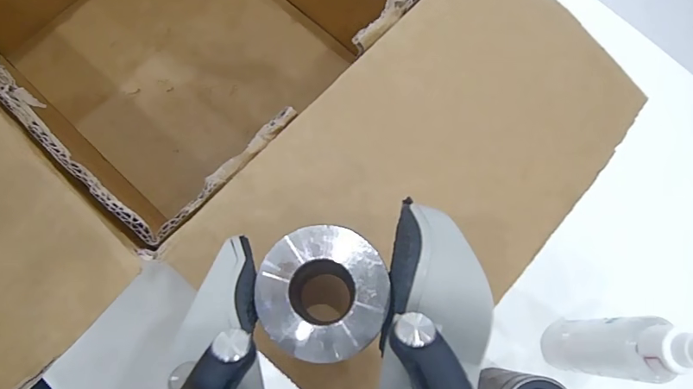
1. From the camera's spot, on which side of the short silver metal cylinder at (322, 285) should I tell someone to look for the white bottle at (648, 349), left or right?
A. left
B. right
B.
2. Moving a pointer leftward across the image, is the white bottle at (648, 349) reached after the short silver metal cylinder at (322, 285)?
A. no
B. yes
A.
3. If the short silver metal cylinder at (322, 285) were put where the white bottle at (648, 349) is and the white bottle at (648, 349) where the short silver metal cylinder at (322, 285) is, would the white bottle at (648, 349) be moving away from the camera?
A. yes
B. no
B.
